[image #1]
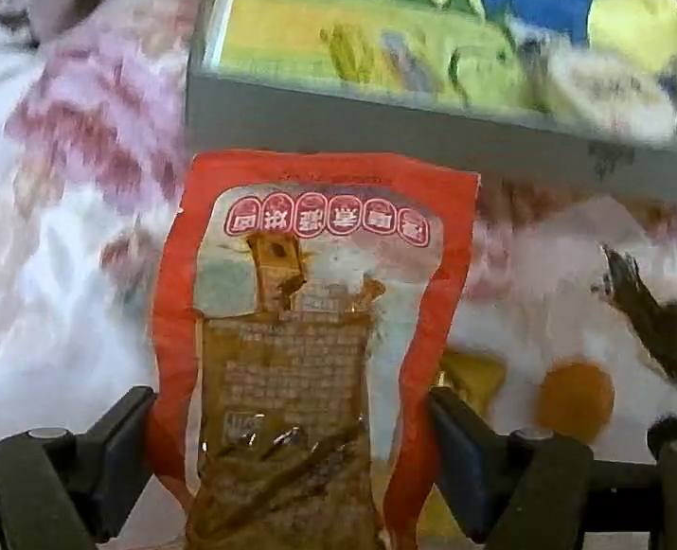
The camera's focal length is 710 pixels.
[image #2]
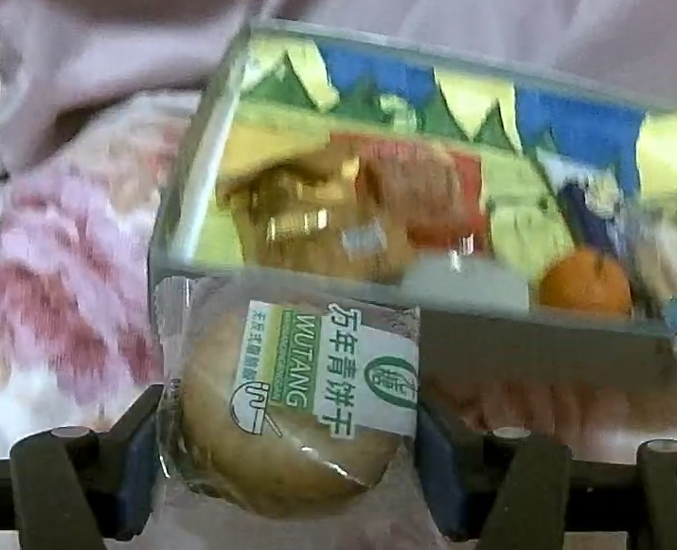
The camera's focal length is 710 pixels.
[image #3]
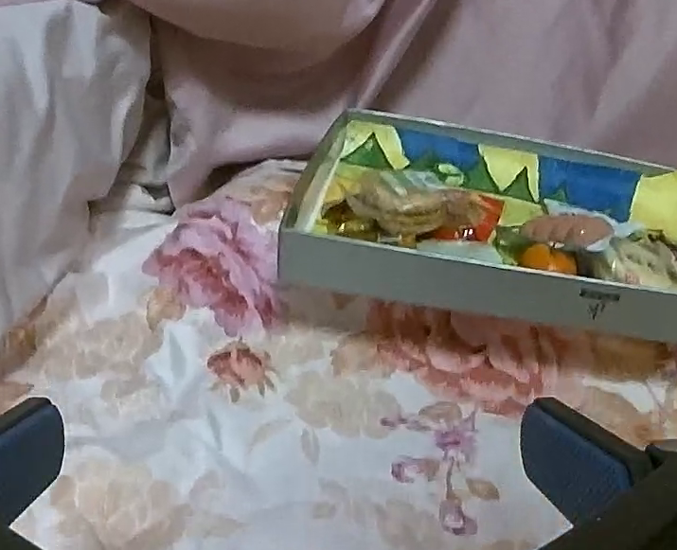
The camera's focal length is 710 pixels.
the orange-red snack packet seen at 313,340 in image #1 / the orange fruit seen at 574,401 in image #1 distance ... 168 millimeters
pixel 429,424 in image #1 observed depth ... 134 millimeters
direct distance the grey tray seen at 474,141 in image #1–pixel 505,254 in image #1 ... 87 millimeters
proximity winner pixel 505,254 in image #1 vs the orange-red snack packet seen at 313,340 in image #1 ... The orange-red snack packet seen at 313,340 in image #1
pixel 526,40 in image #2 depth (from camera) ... 529 millimeters
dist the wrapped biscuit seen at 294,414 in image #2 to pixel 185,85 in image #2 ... 339 millimeters
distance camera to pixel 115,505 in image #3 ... 284 millimeters
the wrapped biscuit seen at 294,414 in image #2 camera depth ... 127 millimeters
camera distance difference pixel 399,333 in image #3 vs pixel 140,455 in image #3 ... 128 millimeters
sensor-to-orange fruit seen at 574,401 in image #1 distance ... 273 millimeters
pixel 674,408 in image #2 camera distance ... 292 millimeters
